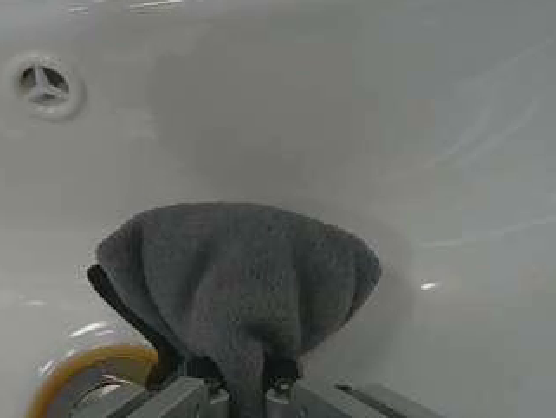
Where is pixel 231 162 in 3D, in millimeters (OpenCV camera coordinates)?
(-19, -18, 260)

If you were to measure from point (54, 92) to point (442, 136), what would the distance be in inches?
5.60

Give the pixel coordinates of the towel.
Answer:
(239, 271)

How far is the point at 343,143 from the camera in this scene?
25.0cm

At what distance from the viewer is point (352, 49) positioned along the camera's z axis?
0.751ft

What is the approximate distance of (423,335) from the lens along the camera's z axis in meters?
0.251

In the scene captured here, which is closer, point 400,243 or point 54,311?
point 400,243

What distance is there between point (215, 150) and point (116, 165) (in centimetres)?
4.1

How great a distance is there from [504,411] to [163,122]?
15.7 centimetres

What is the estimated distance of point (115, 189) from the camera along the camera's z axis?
272 mm

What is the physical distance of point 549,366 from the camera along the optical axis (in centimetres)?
23.5

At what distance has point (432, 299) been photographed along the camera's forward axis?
0.254m

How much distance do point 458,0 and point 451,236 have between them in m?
0.084

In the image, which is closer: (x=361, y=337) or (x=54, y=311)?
(x=361, y=337)

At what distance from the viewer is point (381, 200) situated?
0.847ft

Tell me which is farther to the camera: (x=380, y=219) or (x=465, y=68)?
(x=380, y=219)

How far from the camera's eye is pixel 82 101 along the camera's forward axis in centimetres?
25.0

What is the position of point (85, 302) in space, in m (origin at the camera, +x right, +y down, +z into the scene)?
(-0.085, 0.041, 0.292)
